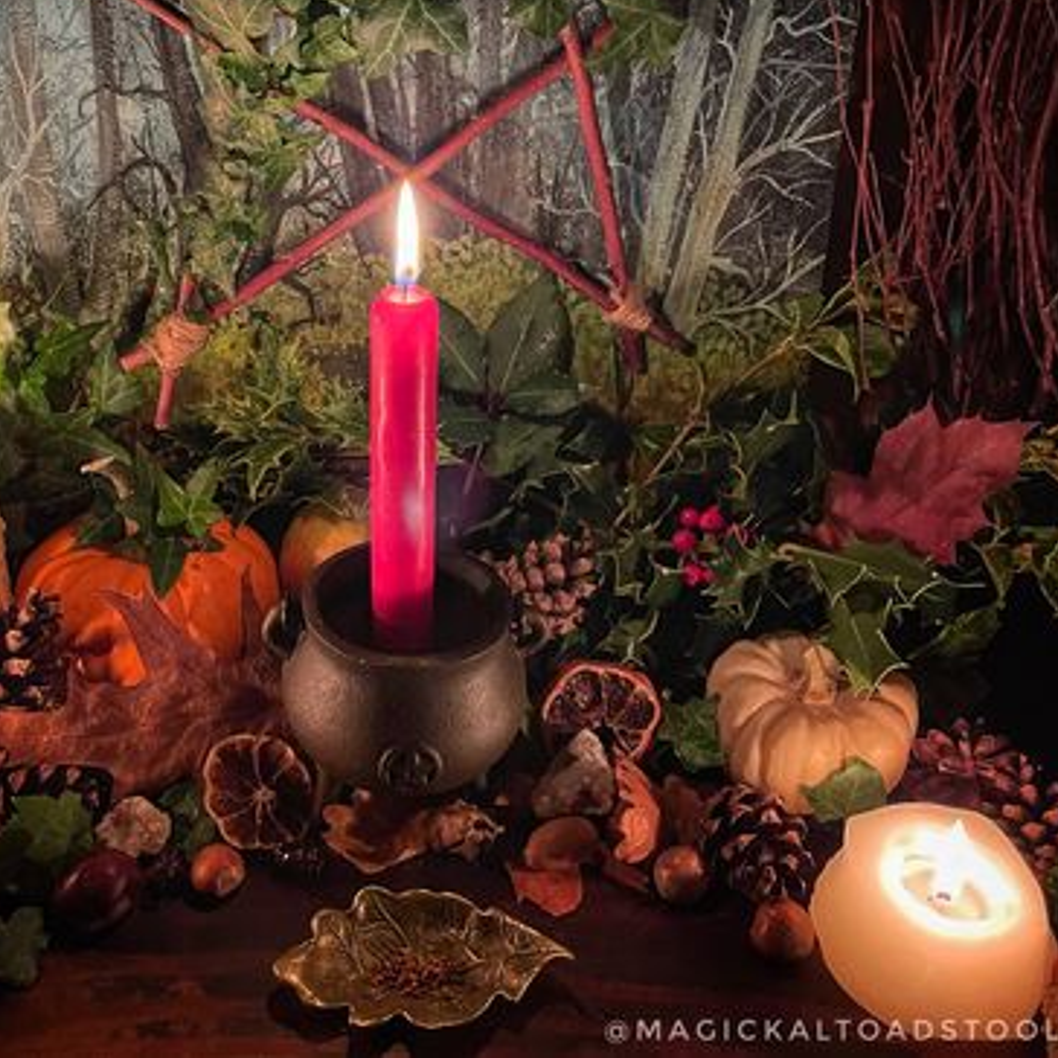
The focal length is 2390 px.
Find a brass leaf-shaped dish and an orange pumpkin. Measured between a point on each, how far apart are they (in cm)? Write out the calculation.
Brass leaf-shaped dish: pixel (414, 957), depth ≈ 72.6 cm
Orange pumpkin: pixel (181, 603), depth ≈ 83.8 cm
Gap in the image plane ≈ 12.6 cm
Depth gap = 83.8 - 72.6 = 11.2 cm
Straight-line distance = √(gap in the image plane² + depth gap²) = √(12.6² + 11.2²) = 16.9 cm
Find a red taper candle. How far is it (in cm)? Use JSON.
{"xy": [405, 446], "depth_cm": 72.2}
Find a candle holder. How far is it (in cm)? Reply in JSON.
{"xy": [402, 687], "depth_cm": 71.4}
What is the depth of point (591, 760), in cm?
78.5
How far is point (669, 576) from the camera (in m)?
0.832
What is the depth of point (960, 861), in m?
0.719
